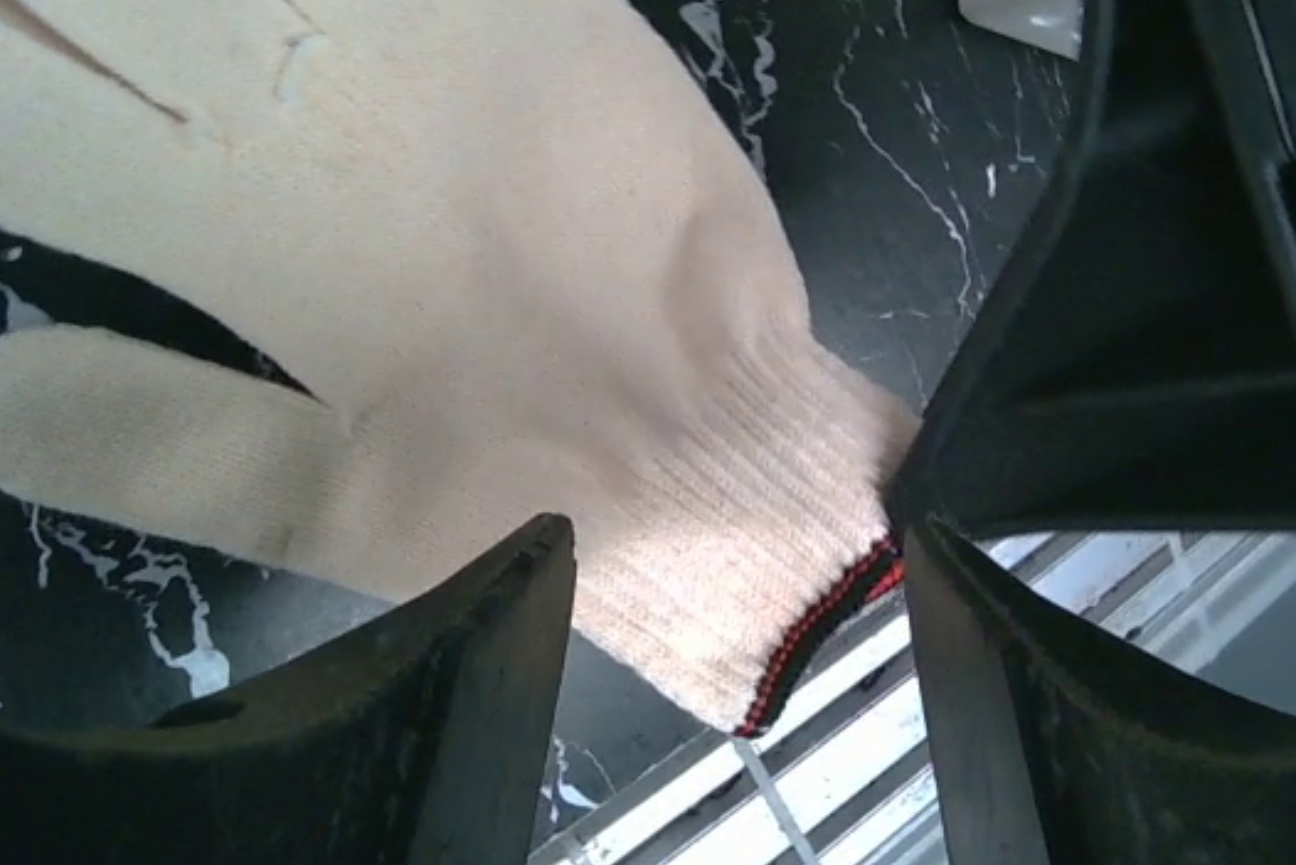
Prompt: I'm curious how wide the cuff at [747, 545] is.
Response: Around 4.9 centimeters

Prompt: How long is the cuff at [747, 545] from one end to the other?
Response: Around 7.3 centimeters

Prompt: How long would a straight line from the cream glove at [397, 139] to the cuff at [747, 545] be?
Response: Around 10.3 centimeters

